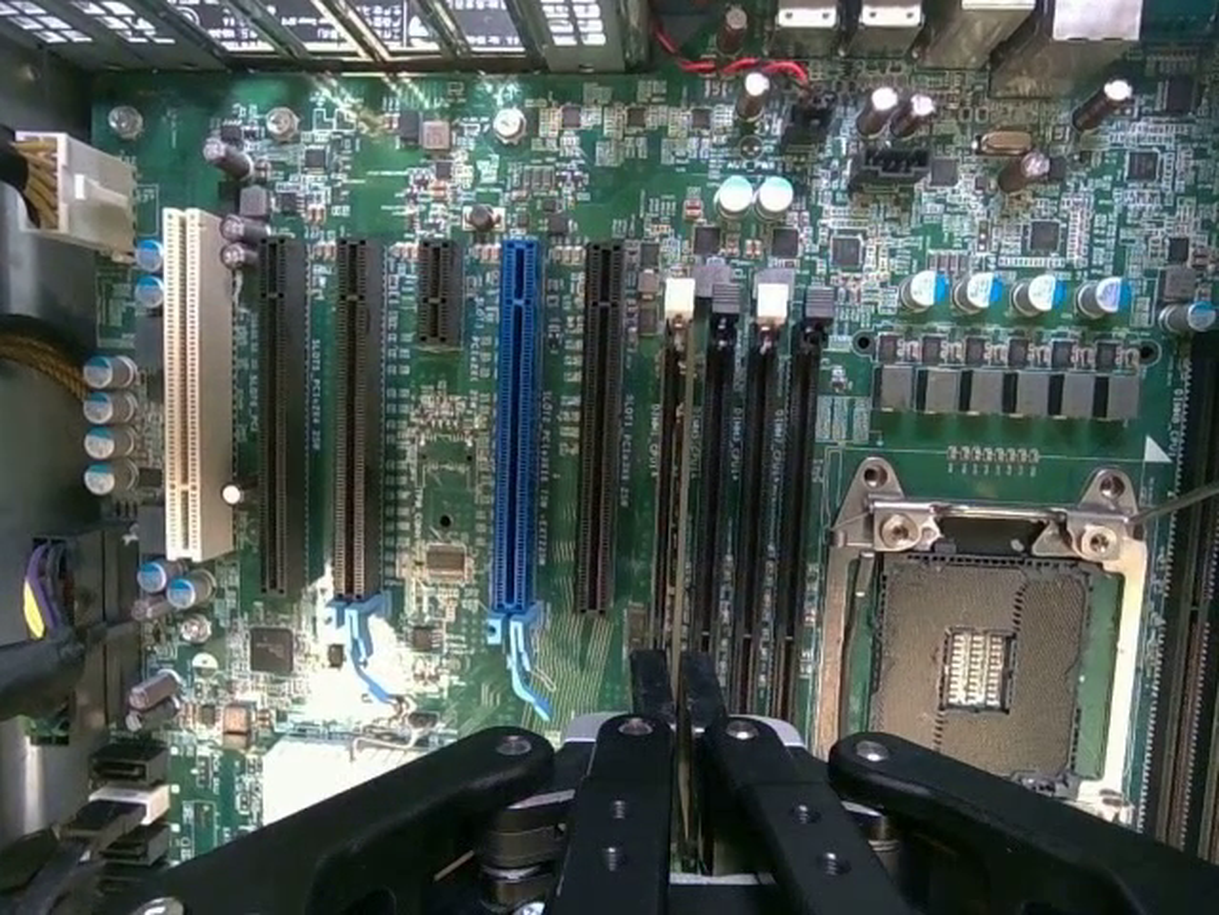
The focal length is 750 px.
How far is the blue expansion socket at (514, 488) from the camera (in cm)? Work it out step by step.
Actual size ~ 10.7 cm
Edge pixels: (510, 241), (519, 694)
Size in the image = sqrt((519 - 510)**2 + (694 - 241)**2) = 453 px
Depth = focal length * actual size / size in the image = 750 * 10.7 / 453 = 17.7 cm
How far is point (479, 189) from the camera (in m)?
0.18
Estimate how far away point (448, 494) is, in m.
0.19
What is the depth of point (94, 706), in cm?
18.5
